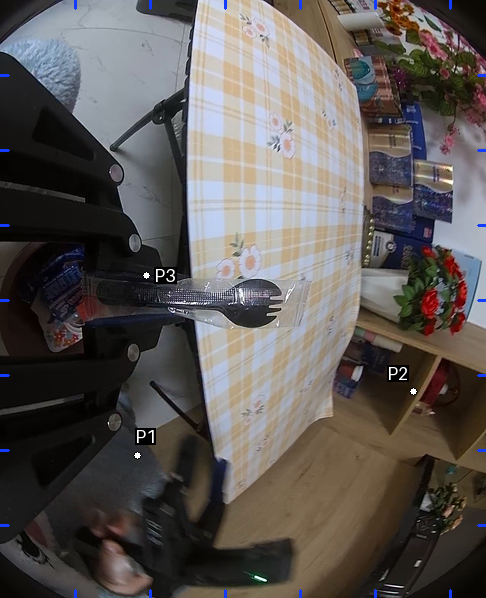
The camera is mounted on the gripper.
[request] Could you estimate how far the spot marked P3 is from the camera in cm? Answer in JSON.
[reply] {"result_cm": 8.3}
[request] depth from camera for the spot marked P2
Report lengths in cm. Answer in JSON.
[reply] {"result_cm": 64.1}
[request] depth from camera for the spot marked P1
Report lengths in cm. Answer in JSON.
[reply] {"result_cm": 29.1}
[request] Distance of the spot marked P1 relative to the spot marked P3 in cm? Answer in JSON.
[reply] {"result_cm": 36.6}
